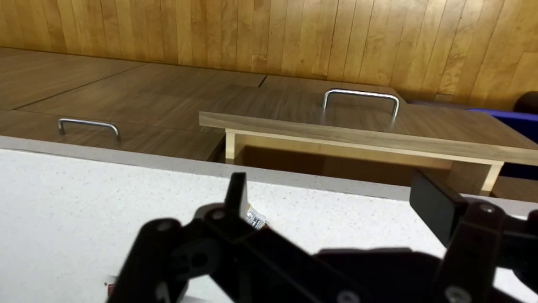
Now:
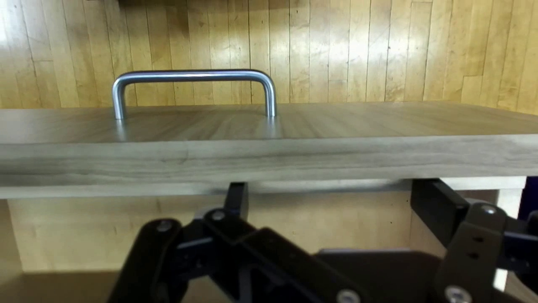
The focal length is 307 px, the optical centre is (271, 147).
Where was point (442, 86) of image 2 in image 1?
[500, 58]
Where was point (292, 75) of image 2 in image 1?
[370, 33]
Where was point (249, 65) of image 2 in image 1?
[335, 21]
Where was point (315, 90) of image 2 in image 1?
[386, 49]
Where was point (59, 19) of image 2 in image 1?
out of view
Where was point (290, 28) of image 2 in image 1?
out of view
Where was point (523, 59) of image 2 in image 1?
out of view
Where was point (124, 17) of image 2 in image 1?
out of view
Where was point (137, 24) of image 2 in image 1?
out of view
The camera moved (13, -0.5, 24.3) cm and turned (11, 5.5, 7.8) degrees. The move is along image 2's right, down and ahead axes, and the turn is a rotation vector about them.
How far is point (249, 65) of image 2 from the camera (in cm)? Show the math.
In image 1: (335, 21)
Lens distortion: small
Corrected for the turn = (335, 21) rotated by (-11, -5.5, -7.8) degrees = (289, 82)
Disparity in x = 289 - 249 = 40 px
Pixels from centre = 289 - 271 = 18 px
Depth = (focal length × move right - pixels from centre × move ahead) / disparity = (307 × 13 - 18 × 24.3) / 40 = (3991 - 437.4) / 40 = 3553.6 / 40 = 88.8 cm
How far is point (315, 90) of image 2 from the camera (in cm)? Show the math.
In image 1: (386, 49)
Lens distortion: small
Corrected for the turn = (386, 49) rotated by (-11, -5.5, -7.8) degrees = (340, 101)
Disparity in x = 340 - 315 = 25 px
Pixels from centre = 340 - 271 = 69 px
Depth = (focal length × move right - pixels from centre × move ahead) / disparity = (307 × 13 - 69 × 24.3) / 25 = (3991 - 1676.7) / 25 = 2314.3 / 25 = 92.6 cm
